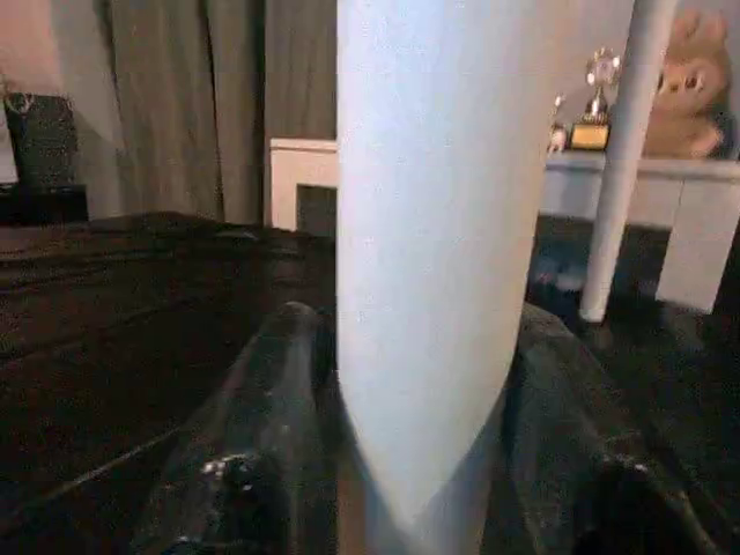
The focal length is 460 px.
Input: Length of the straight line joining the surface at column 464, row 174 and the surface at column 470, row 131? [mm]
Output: 6
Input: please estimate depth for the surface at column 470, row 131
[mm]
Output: 68
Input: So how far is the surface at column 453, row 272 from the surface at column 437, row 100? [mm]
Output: 27
